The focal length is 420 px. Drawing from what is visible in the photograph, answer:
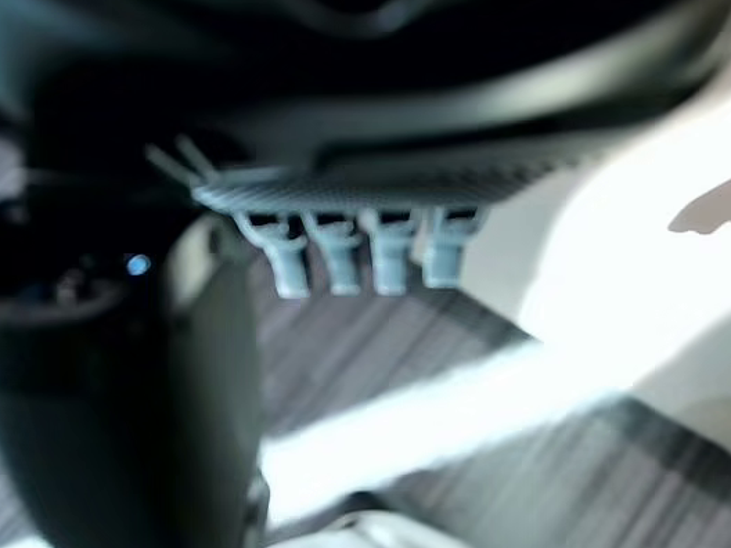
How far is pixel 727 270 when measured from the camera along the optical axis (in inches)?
8.03

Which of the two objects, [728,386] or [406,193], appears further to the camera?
[728,386]

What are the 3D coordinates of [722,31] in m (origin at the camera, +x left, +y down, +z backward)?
(-0.044, -0.030, -0.049)

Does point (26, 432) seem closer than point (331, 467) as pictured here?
Yes

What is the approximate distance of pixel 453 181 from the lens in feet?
0.224

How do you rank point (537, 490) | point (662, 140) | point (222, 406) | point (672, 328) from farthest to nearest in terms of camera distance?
1. point (537, 490)
2. point (672, 328)
3. point (662, 140)
4. point (222, 406)

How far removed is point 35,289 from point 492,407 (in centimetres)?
55.1

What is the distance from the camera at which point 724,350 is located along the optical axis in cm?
23.7

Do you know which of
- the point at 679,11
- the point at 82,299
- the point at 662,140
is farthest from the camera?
the point at 662,140

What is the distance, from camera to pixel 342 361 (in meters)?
0.623

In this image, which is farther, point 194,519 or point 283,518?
point 283,518

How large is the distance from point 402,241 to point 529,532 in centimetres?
48.9

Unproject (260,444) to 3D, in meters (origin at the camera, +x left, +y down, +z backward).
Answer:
(0.031, 0.051, -0.125)

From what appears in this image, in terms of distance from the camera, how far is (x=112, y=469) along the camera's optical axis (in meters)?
0.074

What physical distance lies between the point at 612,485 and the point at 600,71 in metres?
0.569

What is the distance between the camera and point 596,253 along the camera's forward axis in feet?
0.840

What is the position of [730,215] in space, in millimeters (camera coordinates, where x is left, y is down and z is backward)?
(-180, -29, -195)

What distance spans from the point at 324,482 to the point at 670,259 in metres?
0.505

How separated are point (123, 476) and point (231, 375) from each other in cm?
2.6

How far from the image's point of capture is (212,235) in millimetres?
79

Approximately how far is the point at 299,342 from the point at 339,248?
53.2 centimetres

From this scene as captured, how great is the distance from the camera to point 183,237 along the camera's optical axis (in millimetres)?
72

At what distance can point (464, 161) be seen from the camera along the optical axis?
6.3cm
